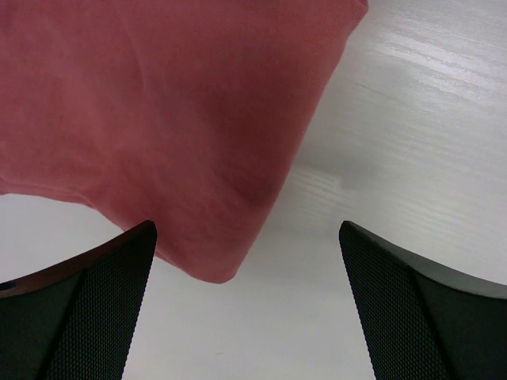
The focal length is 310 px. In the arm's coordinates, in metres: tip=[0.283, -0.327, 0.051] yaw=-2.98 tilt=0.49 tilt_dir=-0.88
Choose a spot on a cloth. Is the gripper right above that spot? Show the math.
Cloth: at (162, 111)
Spot straight below the gripper: (254, 215)
Offset right in the picture ≈ -0.045 m
Offset up in the picture ≈ 0.051 m
Picture right, in the arm's axes = (cos(yaw), sin(yaw)) = (cos(-2.98), sin(-2.98)) = (-0.987, -0.161)
Picture up, in the arm's axes = (-sin(yaw), cos(yaw)) = (0.161, -0.987)
Move = offset right × picture right + offset up × picture up = -0.045 × (-0.987, -0.161) + 0.051 × (0.161, -0.987) = (0.053, -0.043) m
Goal = tip + move = (0.283, -0.327) + (0.053, -0.043) = (0.336, -0.370) m
Length of the move = √(0.053² + (-0.043)²) = 0.068 m
Lined up (within 0.02 m)? 0.068 ≥ 0.02, so no
